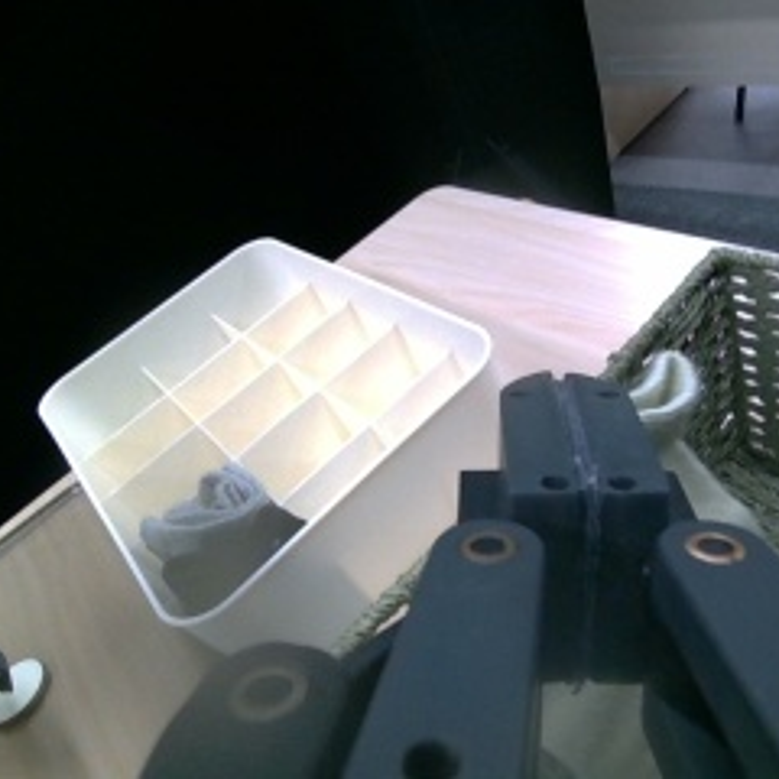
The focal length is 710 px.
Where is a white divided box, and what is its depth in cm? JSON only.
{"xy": [293, 371], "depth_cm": 45.1}
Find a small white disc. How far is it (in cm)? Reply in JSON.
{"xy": [30, 689], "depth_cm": 38.6}
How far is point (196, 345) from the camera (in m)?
0.53
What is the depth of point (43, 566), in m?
0.47
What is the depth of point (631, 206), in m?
1.76
